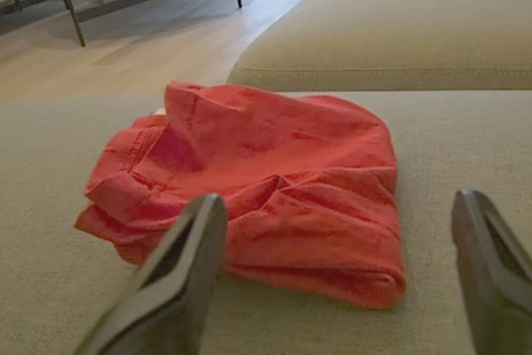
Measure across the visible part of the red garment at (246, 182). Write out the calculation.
Real size ≈ 15.5 cm
Edge pixels: (102, 156), (395, 210)
Size in the image = √((395 - 102)² + (210 - 156)²) = 298 px
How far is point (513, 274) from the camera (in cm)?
8.8
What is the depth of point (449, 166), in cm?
37.7
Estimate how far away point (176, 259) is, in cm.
9.3
